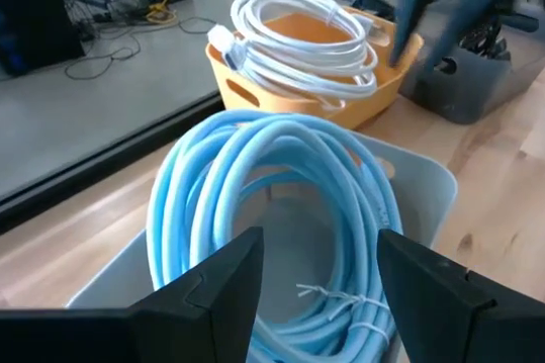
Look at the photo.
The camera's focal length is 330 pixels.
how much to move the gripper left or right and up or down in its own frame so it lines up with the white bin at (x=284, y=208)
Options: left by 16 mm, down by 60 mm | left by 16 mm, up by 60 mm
left by 16 mm, down by 60 mm
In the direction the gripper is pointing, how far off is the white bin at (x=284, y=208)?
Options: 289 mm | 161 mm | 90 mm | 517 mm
161 mm
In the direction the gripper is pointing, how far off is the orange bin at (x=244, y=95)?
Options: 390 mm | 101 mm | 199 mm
199 mm
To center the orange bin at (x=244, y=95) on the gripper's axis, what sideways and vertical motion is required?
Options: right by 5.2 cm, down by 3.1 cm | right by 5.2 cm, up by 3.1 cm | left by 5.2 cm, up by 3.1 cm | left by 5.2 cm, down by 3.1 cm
left by 5.2 cm, up by 3.1 cm
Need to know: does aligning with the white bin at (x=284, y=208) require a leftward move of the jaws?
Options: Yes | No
Yes
